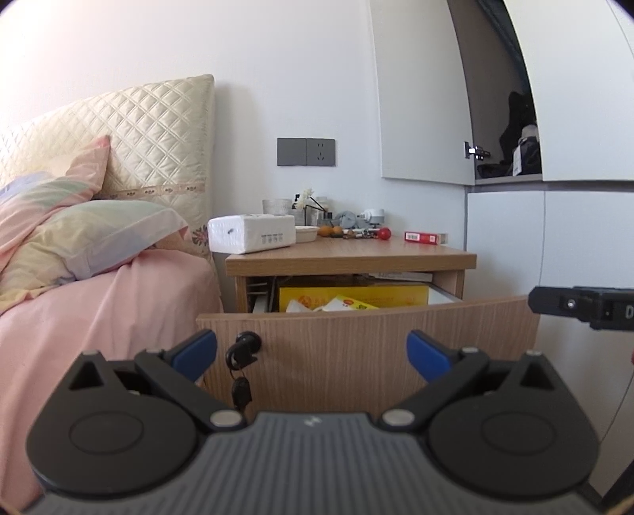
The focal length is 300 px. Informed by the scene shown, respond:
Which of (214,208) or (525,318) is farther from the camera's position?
(214,208)

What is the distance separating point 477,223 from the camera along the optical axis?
830 mm

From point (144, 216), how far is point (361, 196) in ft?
2.024

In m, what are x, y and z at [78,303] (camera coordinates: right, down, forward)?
(-0.262, 0.045, 0.244)

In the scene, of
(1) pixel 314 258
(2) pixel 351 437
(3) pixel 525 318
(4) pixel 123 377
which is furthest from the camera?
(1) pixel 314 258

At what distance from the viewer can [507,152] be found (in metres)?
0.788

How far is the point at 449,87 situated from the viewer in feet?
2.605

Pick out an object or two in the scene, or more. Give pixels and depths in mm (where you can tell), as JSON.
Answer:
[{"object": "red ball", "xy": [384, 234], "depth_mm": 659}, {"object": "grey wall socket", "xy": [301, 151], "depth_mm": 833}, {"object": "red cigarette box", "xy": [424, 237], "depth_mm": 586}, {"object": "white tissue pack", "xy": [251, 234], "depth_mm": 462}, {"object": "yellow box", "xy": [353, 294]}]

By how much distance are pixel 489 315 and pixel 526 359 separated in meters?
0.239

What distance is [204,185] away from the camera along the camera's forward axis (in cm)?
73.0

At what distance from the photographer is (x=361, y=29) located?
2.511 ft

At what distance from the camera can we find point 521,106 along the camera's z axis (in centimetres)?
75.9

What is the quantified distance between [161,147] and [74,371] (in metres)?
0.783

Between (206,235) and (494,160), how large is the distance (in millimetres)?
951

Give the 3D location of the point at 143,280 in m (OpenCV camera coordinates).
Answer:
(-0.255, 0.026, 0.384)

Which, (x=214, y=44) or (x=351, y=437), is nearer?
(x=351, y=437)

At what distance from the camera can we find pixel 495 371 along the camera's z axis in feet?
0.251

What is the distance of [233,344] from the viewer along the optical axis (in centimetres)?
25.5
